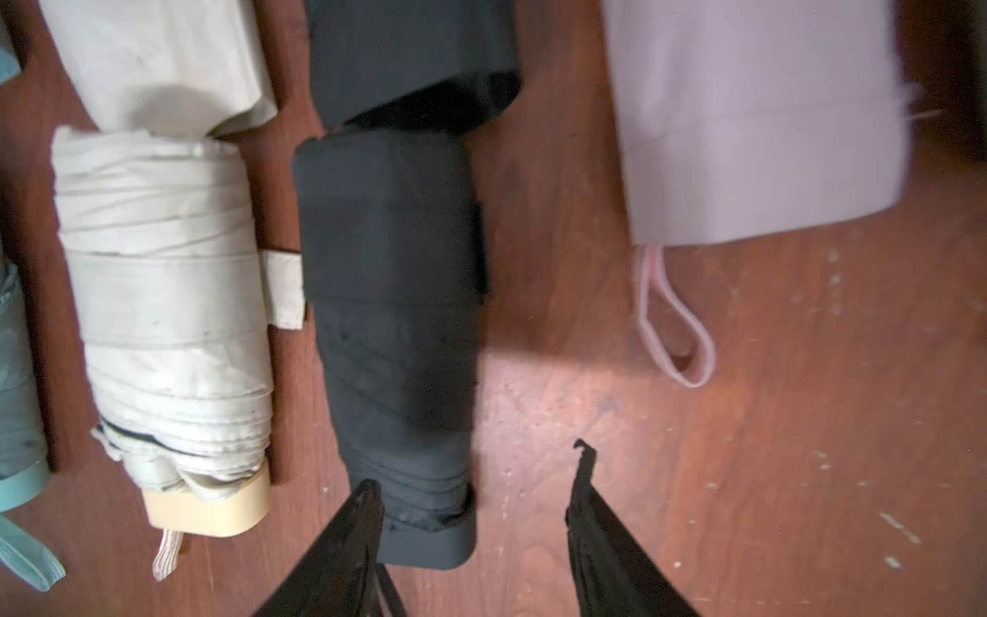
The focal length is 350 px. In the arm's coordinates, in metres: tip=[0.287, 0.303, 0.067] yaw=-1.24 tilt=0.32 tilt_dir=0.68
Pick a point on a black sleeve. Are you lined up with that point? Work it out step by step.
Black sleeve: at (412, 48)
Going straight down, the gripper lands at: (499, 405)
Offset right in the picture ≈ -0.021 m
Offset up in the picture ≈ 0.113 m
Picture right, in the arm's axes = (cos(yaw), sin(yaw)) = (cos(-1.24), sin(-1.24)) = (0.325, -0.946)
Picture up, in the arm's axes = (-sin(yaw), cos(yaw)) = (0.946, 0.325)
Move = offset right × picture right + offset up × picture up = -0.021 × (0.325, -0.946) + 0.113 × (0.946, 0.325) = (0.100, 0.057) m
Goal = tip + move = (0.287, 0.303) + (0.100, 0.057) = (0.387, 0.360) m
Distance to move = √(0.100² + 0.057²) = 0.115 m
Lined up (within 0.02 m)? 0.115 ≥ 0.02, so no
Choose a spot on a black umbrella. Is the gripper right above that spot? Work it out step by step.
Black umbrella: at (389, 298)
Going straight down, the gripper lands at: (499, 405)
Offset right in the picture ≈ -0.032 m
Offset up in the picture ≈ 0.050 m
Picture right, in the arm's axes = (cos(yaw), sin(yaw)) = (cos(-1.24), sin(-1.24)) = (0.325, -0.946)
Picture up, in the arm's axes = (-sin(yaw), cos(yaw)) = (0.946, 0.325)
Move = offset right × picture right + offset up × picture up = -0.032 × (0.325, -0.946) + 0.050 × (0.946, 0.325) = (0.037, 0.047) m
Goal = tip + move = (0.287, 0.303) + (0.037, 0.047) = (0.324, 0.350) m
Distance to move = √(0.037² + 0.047²) = 0.060 m
Lined up (within 0.02 m)? 0.060 ≥ 0.02, so no
